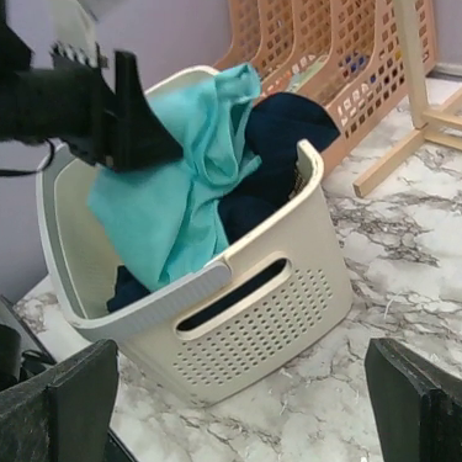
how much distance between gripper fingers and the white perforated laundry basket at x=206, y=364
311mm
